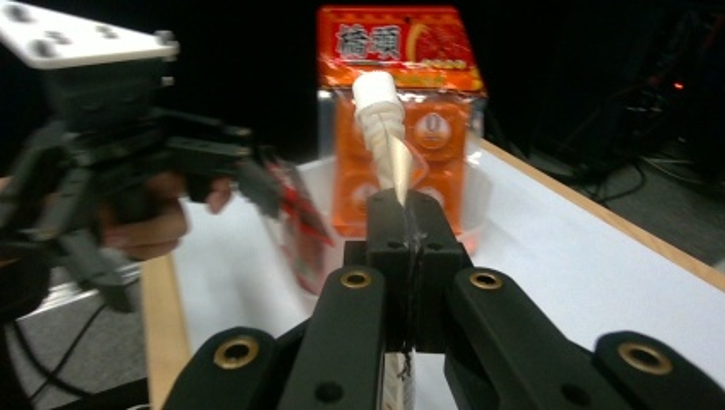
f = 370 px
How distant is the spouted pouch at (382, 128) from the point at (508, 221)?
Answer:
396 mm
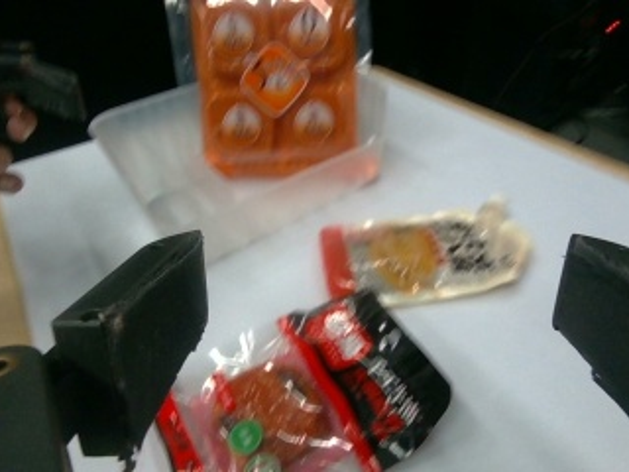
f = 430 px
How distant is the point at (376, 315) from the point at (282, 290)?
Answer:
83 mm
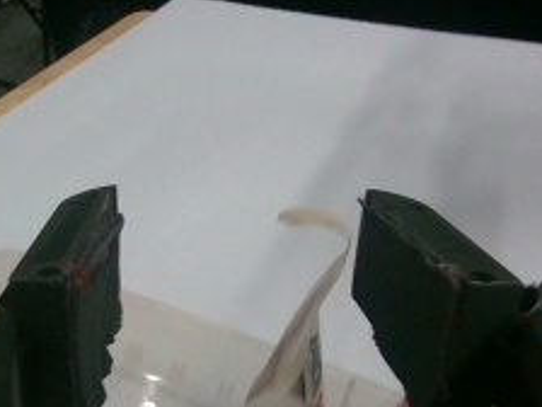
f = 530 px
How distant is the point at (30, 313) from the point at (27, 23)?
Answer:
2561 mm
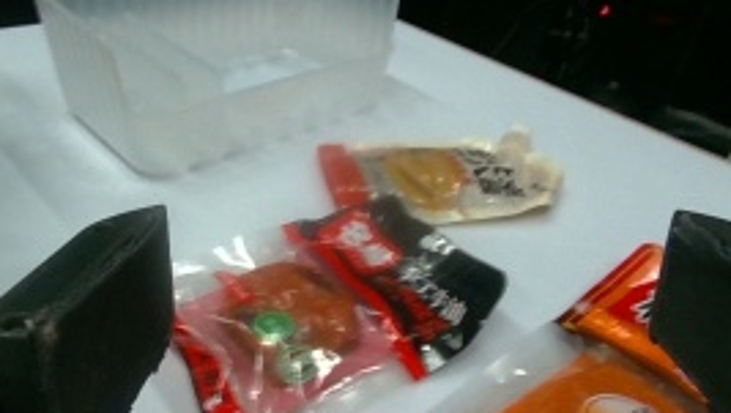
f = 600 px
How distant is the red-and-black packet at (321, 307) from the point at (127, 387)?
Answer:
191 mm
